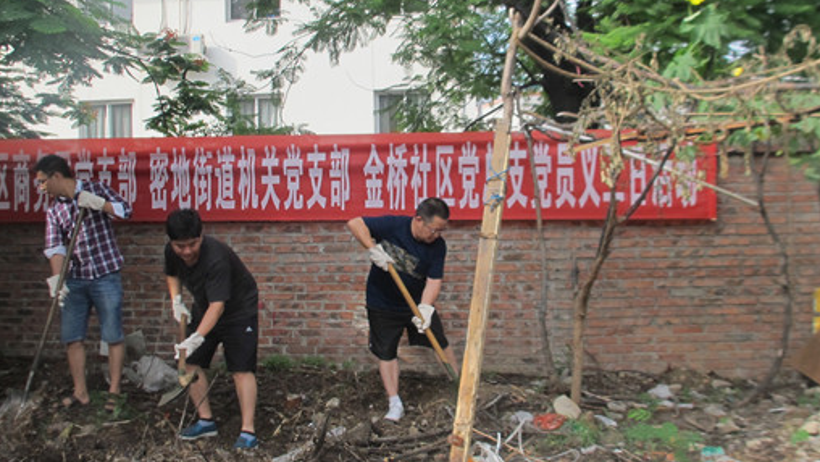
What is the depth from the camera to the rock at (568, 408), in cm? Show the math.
Opposite edges: (553, 399), (579, 415)
True size parallel to the image plane ≈ 20.0 cm
Size in pixels = sqrt((579 - 553)^2 + (415 - 399)^2) = 31 px
Focal length ≈ 630 px
Distance from the camera = focal length * true size / size in pixels = 630 * 20.0 / 31 = 406.5 cm
